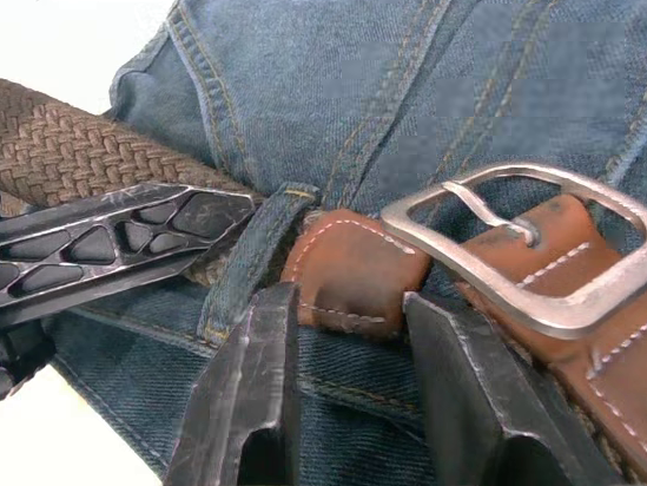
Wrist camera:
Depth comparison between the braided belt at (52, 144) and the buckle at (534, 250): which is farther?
The braided belt is deeper.
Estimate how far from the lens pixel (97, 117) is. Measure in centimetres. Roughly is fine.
It's about 15 centimetres away.
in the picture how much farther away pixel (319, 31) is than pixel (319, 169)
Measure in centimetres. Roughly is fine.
The gap is 4 centimetres.
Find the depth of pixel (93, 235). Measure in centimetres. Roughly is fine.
I'd say 12 centimetres.
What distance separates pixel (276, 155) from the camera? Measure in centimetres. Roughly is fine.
Pixel (276, 155) sits about 15 centimetres away.
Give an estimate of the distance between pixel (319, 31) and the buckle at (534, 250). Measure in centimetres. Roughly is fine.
Roughly 13 centimetres in a straight line.
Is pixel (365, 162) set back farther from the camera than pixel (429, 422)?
yes
